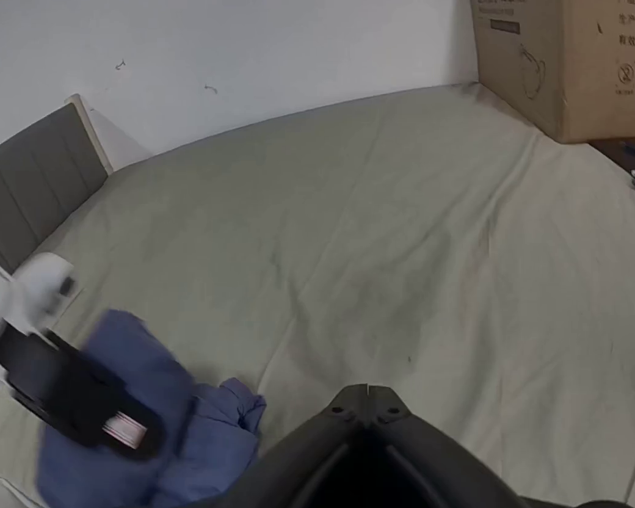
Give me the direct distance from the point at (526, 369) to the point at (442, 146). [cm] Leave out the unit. 48.7
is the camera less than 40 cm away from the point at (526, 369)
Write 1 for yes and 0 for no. 1
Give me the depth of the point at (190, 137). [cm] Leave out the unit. 125.0
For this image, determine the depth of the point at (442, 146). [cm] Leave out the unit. 61.7
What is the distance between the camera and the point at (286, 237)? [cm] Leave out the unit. 50.5
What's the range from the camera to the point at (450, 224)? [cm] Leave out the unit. 42.0
